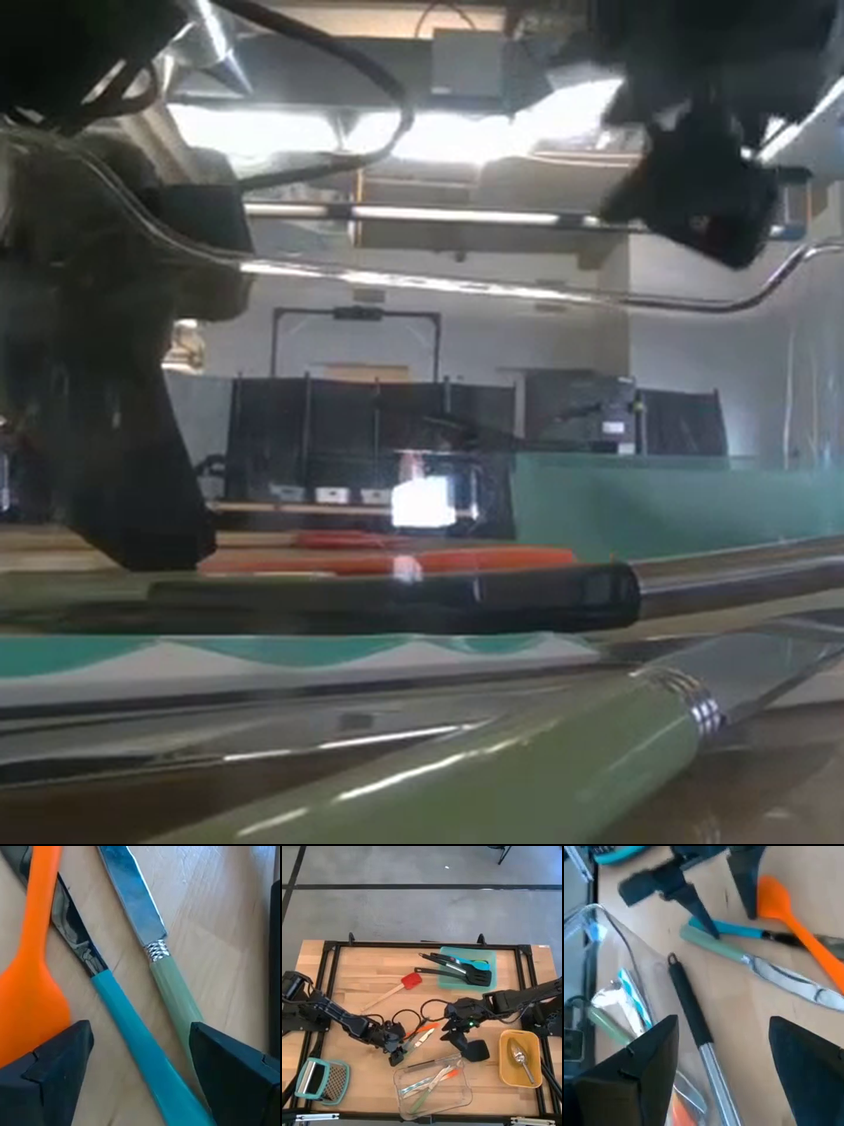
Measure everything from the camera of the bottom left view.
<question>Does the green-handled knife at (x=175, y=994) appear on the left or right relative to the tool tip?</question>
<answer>right</answer>
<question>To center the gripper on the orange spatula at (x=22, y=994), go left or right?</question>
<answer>left</answer>
